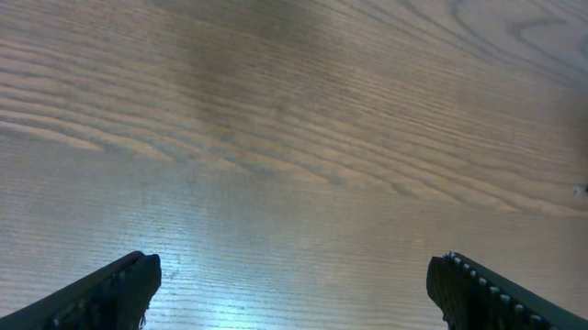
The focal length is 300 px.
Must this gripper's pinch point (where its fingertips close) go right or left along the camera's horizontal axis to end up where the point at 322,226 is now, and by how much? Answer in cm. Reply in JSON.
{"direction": "right", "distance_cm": 2.9}

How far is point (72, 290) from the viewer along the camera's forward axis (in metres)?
0.066

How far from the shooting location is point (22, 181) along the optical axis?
0.825 feet

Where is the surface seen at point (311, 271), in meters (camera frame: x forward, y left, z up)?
(0.324, -0.017, -0.116)

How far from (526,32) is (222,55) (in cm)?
41.9

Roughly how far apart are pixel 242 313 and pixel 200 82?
0.236 meters

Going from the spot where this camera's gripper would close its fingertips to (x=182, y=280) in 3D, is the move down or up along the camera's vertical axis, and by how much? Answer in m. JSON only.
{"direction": "down", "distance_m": 0.078}

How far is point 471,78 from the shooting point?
385 mm

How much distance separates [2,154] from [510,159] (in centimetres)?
56.0

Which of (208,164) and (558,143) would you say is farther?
(558,143)

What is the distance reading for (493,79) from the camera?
396 millimetres

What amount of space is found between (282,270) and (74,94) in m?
0.257

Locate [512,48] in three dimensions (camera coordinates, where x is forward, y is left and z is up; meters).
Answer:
(0.405, -0.296, 0.161)

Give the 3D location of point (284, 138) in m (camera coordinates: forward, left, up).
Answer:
(0.315, 0.013, 0.028)

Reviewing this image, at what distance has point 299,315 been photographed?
1.051ft

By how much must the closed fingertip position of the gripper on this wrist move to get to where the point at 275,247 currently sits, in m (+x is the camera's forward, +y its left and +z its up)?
(0.218, 0.021, -0.052)

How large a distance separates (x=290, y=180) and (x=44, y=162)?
0.222m

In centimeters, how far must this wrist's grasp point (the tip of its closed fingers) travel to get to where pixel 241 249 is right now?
22.1

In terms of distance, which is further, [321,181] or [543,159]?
[543,159]

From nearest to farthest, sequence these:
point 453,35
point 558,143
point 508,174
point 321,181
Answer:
point 321,181, point 453,35, point 508,174, point 558,143

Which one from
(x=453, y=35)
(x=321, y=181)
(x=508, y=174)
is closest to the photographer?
(x=321, y=181)

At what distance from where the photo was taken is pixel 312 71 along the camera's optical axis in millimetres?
324

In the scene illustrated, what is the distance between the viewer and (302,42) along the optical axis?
32.0 cm

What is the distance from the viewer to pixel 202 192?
11.50 inches

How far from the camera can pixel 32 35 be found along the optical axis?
9.97 inches

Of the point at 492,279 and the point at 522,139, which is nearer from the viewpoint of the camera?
the point at 492,279

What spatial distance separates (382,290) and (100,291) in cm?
33.7
